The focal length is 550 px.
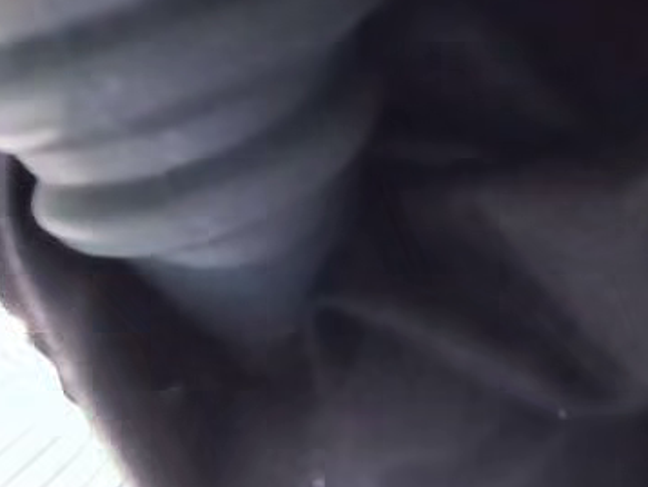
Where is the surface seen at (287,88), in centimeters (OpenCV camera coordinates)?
(-0.4, -1.8, 6.5)

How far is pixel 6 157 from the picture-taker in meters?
0.078

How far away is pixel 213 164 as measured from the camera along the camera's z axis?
0.065 meters

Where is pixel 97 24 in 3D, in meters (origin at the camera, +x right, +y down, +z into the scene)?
(-0.022, -0.021, 0.057)

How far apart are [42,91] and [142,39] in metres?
0.013

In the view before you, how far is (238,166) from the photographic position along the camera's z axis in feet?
0.214

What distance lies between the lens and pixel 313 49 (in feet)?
0.209

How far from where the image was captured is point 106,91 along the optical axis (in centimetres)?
6.1

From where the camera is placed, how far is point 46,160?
69mm

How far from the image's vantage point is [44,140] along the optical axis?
6.6 centimetres

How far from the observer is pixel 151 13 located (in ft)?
0.185
